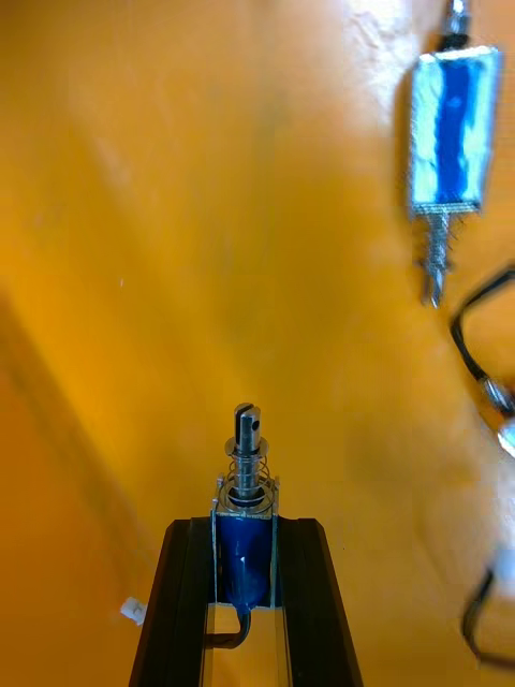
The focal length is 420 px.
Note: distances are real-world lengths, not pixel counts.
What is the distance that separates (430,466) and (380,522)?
28 mm

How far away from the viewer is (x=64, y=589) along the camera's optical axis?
0.130m

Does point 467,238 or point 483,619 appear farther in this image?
point 483,619

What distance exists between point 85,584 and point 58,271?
0.102m

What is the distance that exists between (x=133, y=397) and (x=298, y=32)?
11.3 centimetres

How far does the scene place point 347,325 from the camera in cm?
11.9

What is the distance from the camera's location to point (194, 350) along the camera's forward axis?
13.1cm

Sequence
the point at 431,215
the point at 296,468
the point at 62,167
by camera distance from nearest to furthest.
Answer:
the point at 431,215 < the point at 62,167 < the point at 296,468

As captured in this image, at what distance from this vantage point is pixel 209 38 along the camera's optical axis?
98 millimetres

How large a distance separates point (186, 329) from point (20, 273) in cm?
5.5

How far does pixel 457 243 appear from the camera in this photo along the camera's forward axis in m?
0.105

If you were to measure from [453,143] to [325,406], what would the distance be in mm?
78

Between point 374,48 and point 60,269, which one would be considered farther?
point 60,269

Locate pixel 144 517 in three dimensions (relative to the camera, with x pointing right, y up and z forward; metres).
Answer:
(-0.040, -0.071, 0.162)

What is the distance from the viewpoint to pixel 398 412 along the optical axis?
12.6 centimetres

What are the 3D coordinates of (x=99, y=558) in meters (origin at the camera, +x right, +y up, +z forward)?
(-0.051, -0.078, 0.145)

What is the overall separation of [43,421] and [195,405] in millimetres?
51

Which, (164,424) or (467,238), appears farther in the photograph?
(164,424)

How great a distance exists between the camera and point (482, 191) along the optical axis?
87 mm

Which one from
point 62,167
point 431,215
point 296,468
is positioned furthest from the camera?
point 296,468

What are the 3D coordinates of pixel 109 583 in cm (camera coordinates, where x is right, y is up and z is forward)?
(-4.8, -8.8, 14.6)

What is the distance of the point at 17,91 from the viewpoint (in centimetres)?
11.1

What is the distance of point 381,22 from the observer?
9.1 cm
